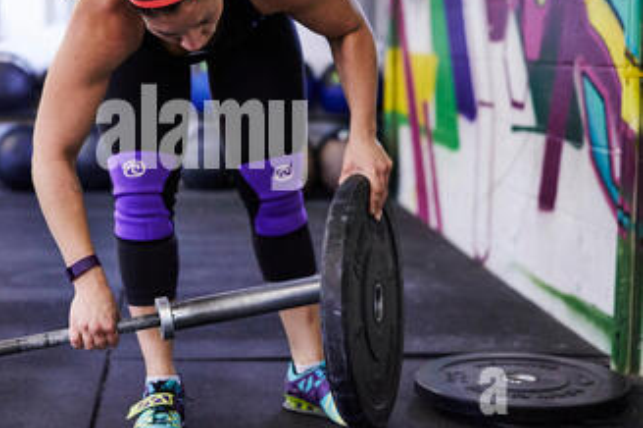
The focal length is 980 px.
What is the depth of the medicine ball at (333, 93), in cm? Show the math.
Endpoints: (327, 66), (344, 116)
Real span ≈ 24.8 cm
Apparent span = sqrt((344 - 327)^2 + (116 - 66)^2) = 53 px
Depth = focal length * real span / apparent span = 980 * 24.8 / 53 = 458.6 cm
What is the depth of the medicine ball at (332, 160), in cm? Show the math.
Endpoints: (341, 128), (330, 193)
Real span ≈ 29.3 cm
Apparent span = sqrt((341 - 330)^2 + (193 - 128)^2) = 66 px
Depth = focal length * real span / apparent span = 980 * 29.3 / 66 = 435.1 cm
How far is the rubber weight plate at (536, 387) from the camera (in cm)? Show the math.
Endpoints: (414, 387), (630, 387)
Real span ≈ 38.0 cm
Apparent span = 630 - 414 = 216 px
Depth = focal length * real span / apparent span = 980 * 38.0 / 216 = 172.4 cm
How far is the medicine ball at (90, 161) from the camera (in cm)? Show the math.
Endpoints: (92, 128), (108, 190)
Real span ≈ 29.4 cm
Apparent span = sqrt((108 - 92)^2 + (190 - 128)^2) = 64 px
Depth = focal length * real span / apparent span = 980 * 29.4 / 64 = 450.2 cm
